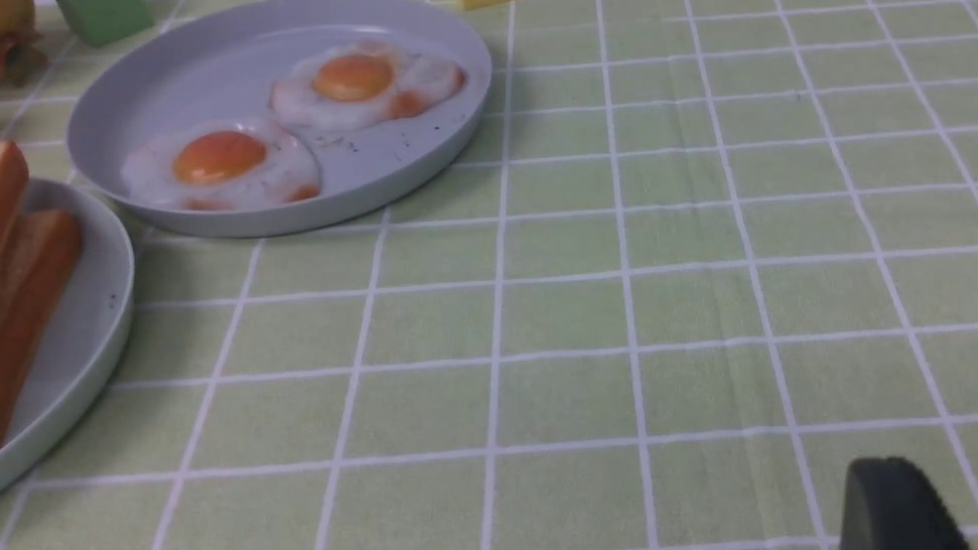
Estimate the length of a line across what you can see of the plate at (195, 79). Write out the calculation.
Actual span ≈ 18.4 cm
Edge pixels: (75, 163), (491, 67)
Span in pixels = √((491 − 75)² + (163 − 67)²) = 427 px
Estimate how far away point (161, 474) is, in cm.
28.6
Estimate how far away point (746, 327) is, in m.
0.321
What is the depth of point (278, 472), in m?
0.285
